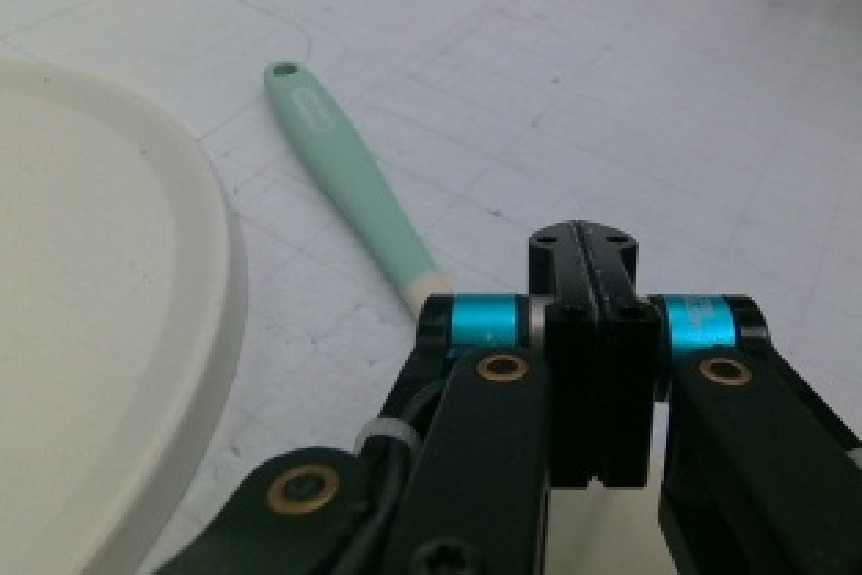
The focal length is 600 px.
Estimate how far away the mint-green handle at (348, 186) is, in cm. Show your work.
True size ≈ 1.4 cm
Endpoints: (332, 197), (376, 168)
Apparent size = sqrt((376 - 332)^2 + (197 - 168)^2) = 53 px
Distance = focal length * true size / apparent size = 600 * 1.4 / 53 = 15.8 cm
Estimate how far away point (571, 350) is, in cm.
7.7
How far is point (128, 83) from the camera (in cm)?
19.6
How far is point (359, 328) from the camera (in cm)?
13.9
